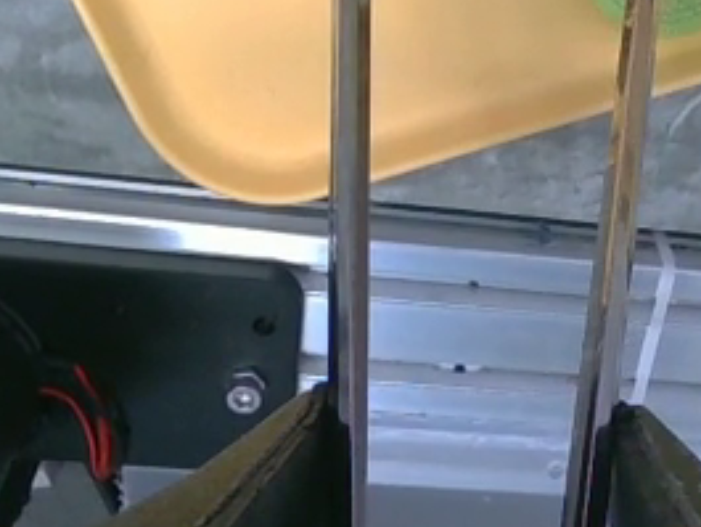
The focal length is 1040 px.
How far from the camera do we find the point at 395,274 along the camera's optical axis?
0.983 ft

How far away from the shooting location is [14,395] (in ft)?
0.950

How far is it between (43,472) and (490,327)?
0.480 ft

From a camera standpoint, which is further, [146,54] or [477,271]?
[477,271]

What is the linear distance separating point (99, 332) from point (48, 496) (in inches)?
2.71

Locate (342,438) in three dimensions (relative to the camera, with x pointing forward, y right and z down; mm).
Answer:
(145, -1, 24)

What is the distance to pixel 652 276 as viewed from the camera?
29.5cm

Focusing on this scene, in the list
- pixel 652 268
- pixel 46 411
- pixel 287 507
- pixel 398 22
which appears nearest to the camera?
pixel 287 507

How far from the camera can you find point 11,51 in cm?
27.4

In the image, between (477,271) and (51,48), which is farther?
(477,271)

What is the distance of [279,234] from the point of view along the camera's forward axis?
296 mm

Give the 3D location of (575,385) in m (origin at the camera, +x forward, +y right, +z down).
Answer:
(0.316, 0.070, 0.038)

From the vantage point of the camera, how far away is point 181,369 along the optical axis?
0.310 metres

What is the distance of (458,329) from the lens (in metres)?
0.307

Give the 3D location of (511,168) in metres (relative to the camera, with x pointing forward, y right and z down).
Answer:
(0.282, 0.044, -0.026)

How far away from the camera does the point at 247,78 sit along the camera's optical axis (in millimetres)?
269

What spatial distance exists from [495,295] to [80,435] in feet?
0.429

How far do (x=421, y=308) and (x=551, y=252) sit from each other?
0.136ft

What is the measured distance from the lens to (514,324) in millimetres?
305

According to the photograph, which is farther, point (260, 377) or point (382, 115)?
point (260, 377)

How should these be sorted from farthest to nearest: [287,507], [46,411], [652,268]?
[46,411], [652,268], [287,507]

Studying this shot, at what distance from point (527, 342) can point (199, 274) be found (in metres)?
0.097

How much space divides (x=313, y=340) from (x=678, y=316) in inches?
4.32
